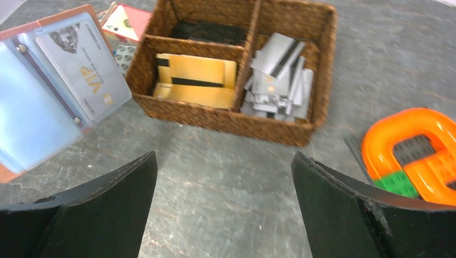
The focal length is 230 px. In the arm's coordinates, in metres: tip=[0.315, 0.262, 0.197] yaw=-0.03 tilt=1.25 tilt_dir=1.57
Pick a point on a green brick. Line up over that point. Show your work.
Green brick: pixel (394, 183)
Where the gripper would land: (236, 188)
Error right in the image ≈ 0.194 m
Error up in the image ≈ 0.002 m
Image right, in the arm's axes = (cos(yaw), sin(yaw)) = (cos(-0.03), sin(-0.03)) = (1.000, -0.030)
Image up, in the arm's axes = (-sin(yaw), cos(yaw)) = (0.030, 1.000)
Move = error right × image right + error up × image up = 0.194 × (1.000, -0.030) + 0.002 × (0.030, 1.000) = (0.194, -0.004) m
Goal = tip + move = (0.315, 0.262) + (0.194, -0.004) = (0.509, 0.258) m
Length of the move = √(0.194² + (-0.004)²) = 0.194 m
Lined up already (within 0.02 m)? 0.194 ≥ 0.02, so no
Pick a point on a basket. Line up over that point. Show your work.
Basket: pixel (301, 20)
Where the gripper would land: (236, 188)
Error right in the image ≈ 0.104 m
Error up in the image ≈ 0.244 m
Image right, in the arm's axes = (cos(yaw), sin(yaw)) = (cos(-0.03), sin(-0.03)) = (1.000, -0.030)
Image up, in the arm's axes = (-sin(yaw), cos(yaw)) = (0.030, 1.000)
Move = error right × image right + error up × image up = 0.104 × (1.000, -0.030) + 0.244 × (0.030, 1.000) = (0.111, 0.241) m
Goal = tip + move = (0.315, 0.262) + (0.111, 0.241) = (0.426, 0.503) m
Length of the move = √(0.111² + 0.241²) = 0.265 m
Lined up already (within 0.02 m)? 0.265 ≥ 0.02, so no
